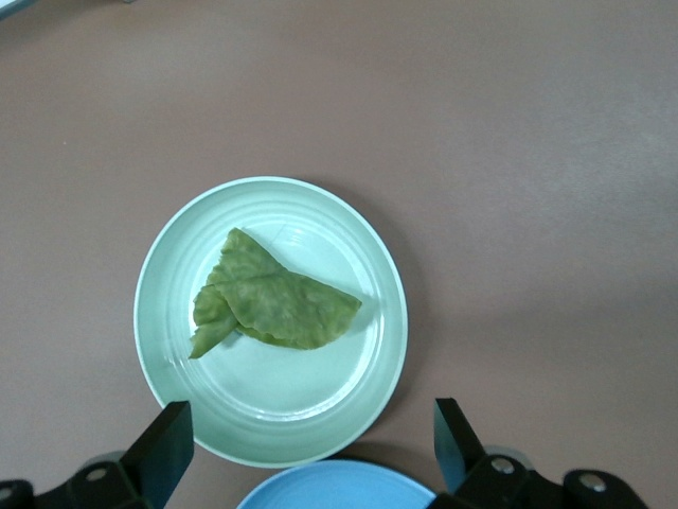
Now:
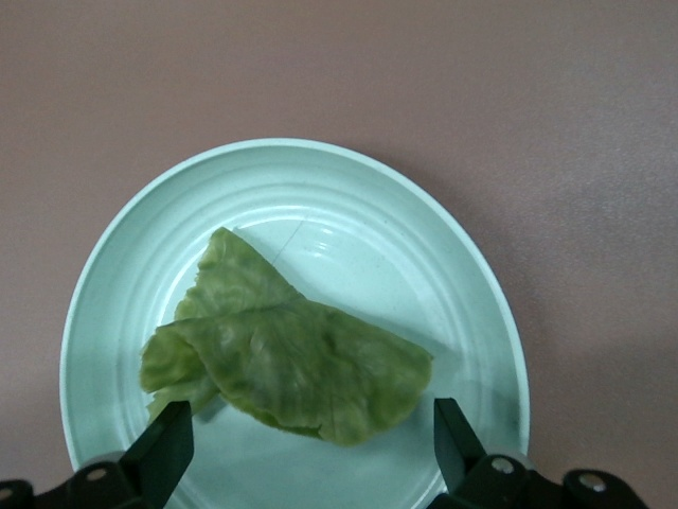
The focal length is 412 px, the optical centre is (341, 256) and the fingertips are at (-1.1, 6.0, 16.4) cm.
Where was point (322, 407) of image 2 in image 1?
[298, 329]
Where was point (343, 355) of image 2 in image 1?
[310, 301]
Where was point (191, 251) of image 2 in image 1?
[213, 243]
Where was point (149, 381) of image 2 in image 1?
[198, 318]
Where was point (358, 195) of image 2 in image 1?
[318, 209]
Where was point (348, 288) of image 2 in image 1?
[313, 264]
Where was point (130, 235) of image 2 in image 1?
[176, 233]
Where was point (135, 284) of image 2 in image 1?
[177, 264]
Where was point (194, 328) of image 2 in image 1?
[225, 286]
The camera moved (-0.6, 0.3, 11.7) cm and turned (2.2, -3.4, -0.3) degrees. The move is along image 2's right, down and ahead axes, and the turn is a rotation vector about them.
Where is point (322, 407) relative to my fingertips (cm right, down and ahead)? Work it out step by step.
Same point in image 1: (298, 329)
Lens distortion: small
With the camera's turn undone = (298, 329) rotated by (-2.2, 3.4, 0.3) degrees = (322, 345)
Disparity in y = 345 - 407 = -62 px
Pixels from centre = 345 - 256 = 89 px
Depth = (focal length * move down - pixels from centre * move ahead) / disparity = (412 * 0.3 - 89 * 11.7) / (-62) = (123.6 - 1041.3) / (-62) = -917.7 / (-62) = 14.8 cm
Right of the camera = (x - centre x) * depth / focal length = (322 - 341) * 14.8 / 412 = -0.7 cm
Down from the camera = (y - centre y) * depth / focal length = (407 - 256) * 14.8 / 412 = 5.4 cm
Offset = (right, down, depth) - fingertips = (-0.7, 5.4, 14.8) - (-1.1, 6.0, 16.4) = (0.4, -0.6, -1.6) cm
Between the fingers? yes
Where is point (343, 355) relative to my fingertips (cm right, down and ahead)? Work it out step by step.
Same point in image 1: (310, 301)
Lens distortion: small
With the camera's turn undone = (310, 301) rotated by (-2.2, 3.4, 0.3) degrees = (334, 317)
Disparity in y = 317 - 355 = -38 px
Pixels from centre = 317 - 256 = 61 px
Depth = (focal length * move down - pixels from centre * move ahead) / disparity = (412 * 0.3 - 61 * 11.7) / (-38) = (123.6 - 713.7) / (-38) = -590.1 / (-38) = 15.5 cm
Right of the camera = (x - centre x) * depth / focal length = (343 - 341) * 15.5 / 412 = 0.1 cm
Down from the camera = (y - centre y) * depth / focal length = (355 - 256) * 15.5 / 412 = 3.7 cm
Offset = (right, down, depth) - fingertips = (0.1, 3.7, 15.5) - (-1.1, 6.0, 16.4) = (1.2, -2.3, -0.9) cm
Between the fingers? no
